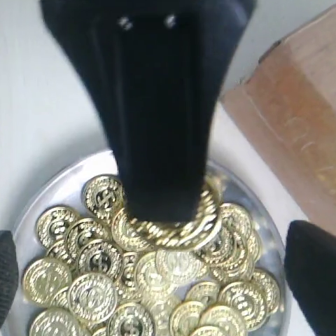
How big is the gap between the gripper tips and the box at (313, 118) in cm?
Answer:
13.1
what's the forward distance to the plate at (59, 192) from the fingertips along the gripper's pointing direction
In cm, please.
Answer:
13.3
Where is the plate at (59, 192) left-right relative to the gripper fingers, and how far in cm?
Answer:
left: 6.4
